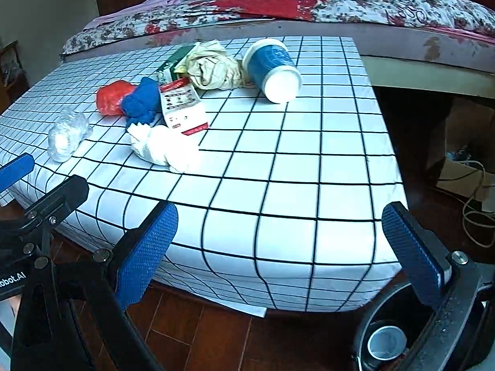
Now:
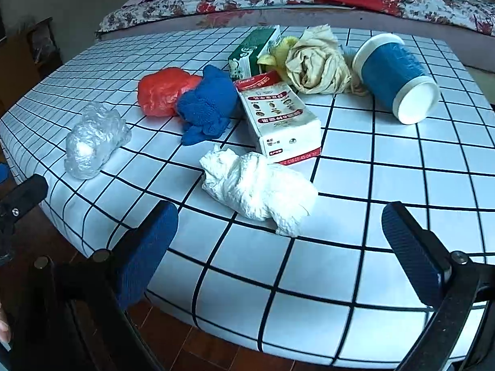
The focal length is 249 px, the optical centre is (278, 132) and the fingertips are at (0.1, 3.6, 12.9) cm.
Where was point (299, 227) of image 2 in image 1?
[184, 168]
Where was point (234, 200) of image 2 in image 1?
[148, 155]
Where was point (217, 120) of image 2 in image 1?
[146, 112]
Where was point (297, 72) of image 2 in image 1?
[197, 75]
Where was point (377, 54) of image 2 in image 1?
[255, 55]
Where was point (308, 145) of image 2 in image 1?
[196, 120]
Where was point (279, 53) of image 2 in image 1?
[187, 63]
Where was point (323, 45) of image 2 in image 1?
[214, 54]
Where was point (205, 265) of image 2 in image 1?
[130, 193]
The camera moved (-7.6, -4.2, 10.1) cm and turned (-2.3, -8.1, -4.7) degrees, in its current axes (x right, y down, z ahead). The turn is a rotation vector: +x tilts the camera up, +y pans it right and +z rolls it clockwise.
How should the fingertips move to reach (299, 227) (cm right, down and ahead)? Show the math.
Same point in image 1: (184, 168)
Lens distortion: too large to triangulate
Depth by eye ≈ 14.8 cm
Right of the camera ≈ 1.3 cm
Down from the camera ≈ 5.9 cm
From the fingertips = (right, down, depth) − fingertips = (1.3, 5.9, 14.8) − (0.1, 3.6, 12.9) = (1.2, 2.3, 1.9) cm
Would the fingertips close on that exact spot? no
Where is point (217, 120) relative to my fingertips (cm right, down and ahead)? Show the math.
Same point in image 1: (146, 112)
Lens distortion: too large to triangulate
Depth by eye ≈ 22.4 cm
Right of the camera ≈ -5.6 cm
Down from the camera ≈ -1.2 cm
From the fingertips = (right, down, depth) − fingertips = (-5.6, -1.2, 22.4) − (0.1, 3.6, 12.9) = (-5.7, -4.8, 9.5) cm
Would the fingertips close on that exact spot? no
